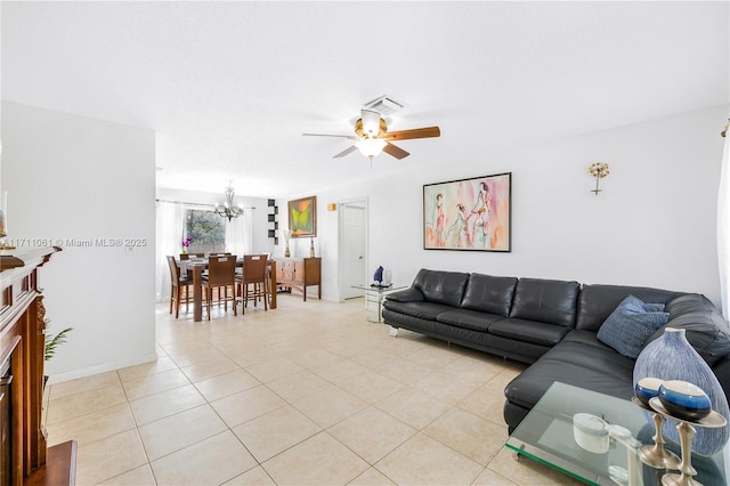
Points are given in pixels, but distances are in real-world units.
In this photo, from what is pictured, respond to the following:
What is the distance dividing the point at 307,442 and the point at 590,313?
8.71 feet

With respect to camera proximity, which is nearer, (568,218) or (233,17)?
(233,17)

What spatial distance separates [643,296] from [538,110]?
1.82 metres

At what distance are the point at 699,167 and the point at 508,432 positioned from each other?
2734 mm

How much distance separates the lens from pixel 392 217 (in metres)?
5.11

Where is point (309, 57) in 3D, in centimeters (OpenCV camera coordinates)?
(-33, -112, 190)

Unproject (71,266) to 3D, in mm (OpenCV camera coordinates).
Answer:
(-2587, 206, 2764)

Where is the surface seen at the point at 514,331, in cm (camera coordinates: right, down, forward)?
(138, 81, 288)

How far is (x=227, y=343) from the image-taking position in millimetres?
3654

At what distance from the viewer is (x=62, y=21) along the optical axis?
1.60 m

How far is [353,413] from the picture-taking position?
7.22 ft

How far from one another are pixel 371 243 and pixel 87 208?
3726 millimetres

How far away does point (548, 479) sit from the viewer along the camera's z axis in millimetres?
1591

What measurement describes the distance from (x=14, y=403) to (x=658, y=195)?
435 cm

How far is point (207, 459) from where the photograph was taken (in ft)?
5.73

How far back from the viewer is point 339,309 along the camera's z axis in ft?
18.0

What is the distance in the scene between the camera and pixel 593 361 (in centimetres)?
212

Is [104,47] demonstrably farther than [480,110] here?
No

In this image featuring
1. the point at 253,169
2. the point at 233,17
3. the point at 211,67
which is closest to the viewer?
the point at 233,17

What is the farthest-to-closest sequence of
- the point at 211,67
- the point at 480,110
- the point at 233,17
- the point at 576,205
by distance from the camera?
the point at 576,205 → the point at 480,110 → the point at 211,67 → the point at 233,17

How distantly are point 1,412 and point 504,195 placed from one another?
410 centimetres

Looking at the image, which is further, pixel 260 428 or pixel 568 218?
pixel 568 218

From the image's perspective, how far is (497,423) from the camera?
2.06 metres
